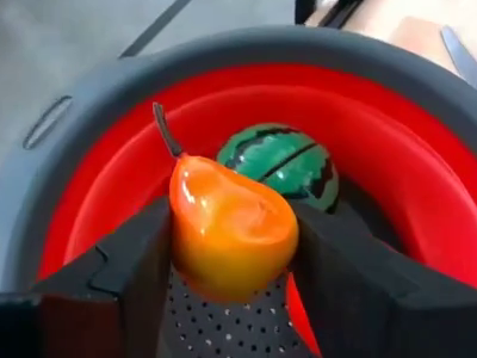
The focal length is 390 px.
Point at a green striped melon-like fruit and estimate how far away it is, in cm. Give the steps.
Pixel: (271, 153)
Endpoints: (236, 134), (337, 188)
Span in pixels = √((337 - 236)² + (188 - 134)²) = 115 px
Actual span ≈ 5.2 cm
Distance = focal length · actual span / span in pixels = 390 · 5.2 / 115 = 17.6 cm
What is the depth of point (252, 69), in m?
0.193
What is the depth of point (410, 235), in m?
0.174
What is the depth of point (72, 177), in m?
0.185
